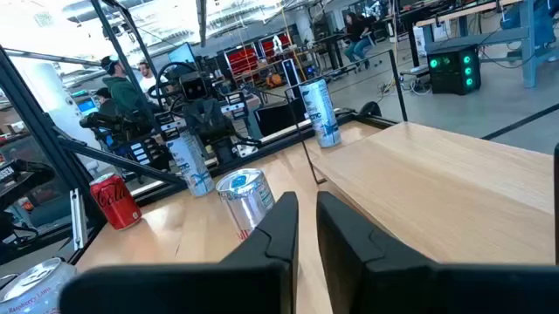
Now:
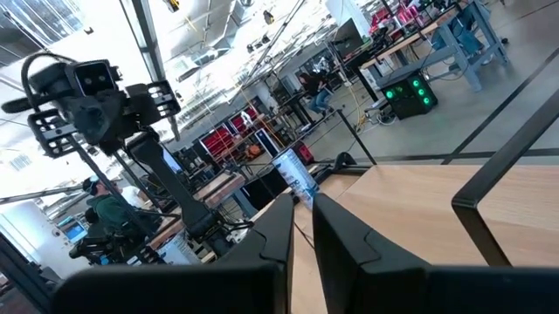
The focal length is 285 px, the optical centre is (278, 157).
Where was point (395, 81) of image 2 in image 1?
[445, 51]
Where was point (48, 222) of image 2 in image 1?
[63, 89]
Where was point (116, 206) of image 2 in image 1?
[130, 92]
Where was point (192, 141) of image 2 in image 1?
[217, 52]
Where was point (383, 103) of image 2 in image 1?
[422, 70]
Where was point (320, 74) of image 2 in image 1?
[368, 19]
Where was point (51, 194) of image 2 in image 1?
[70, 63]
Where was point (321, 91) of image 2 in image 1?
[364, 38]
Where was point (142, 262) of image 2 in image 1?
[145, 151]
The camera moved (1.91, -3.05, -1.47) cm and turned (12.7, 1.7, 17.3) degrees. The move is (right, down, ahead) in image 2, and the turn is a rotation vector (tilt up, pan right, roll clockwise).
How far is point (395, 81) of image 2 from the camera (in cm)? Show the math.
In image 1: (445, 51)
Lens distortion: small
With the camera's turn undone = (445, 51) rotated by (-12.7, -1.7, -17.3) degrees = (396, 80)
Parallax in x = 396 - 395 = 1 px, too small to triangulate
Depth by eye: about 331.3 cm
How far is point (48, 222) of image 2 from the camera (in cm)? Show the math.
In image 1: (63, 89)
Lens distortion: small
With the camera's turn undone = (63, 89) rotated by (-12.7, -1.7, -17.3) degrees = (49, 221)
Parallax in x = 49 - 48 = 1 px, too small to triangulate
Depth by eye: about 356.3 cm
